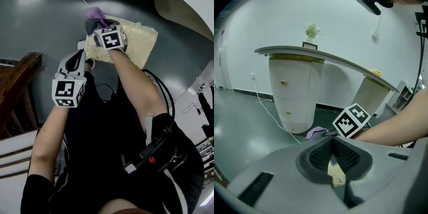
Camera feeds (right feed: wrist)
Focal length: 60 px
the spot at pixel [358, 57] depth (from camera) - 22.9 inches
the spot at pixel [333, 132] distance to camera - 8.3 inches
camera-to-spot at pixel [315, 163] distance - 2.3 inches
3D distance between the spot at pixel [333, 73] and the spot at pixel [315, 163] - 34.7 inches
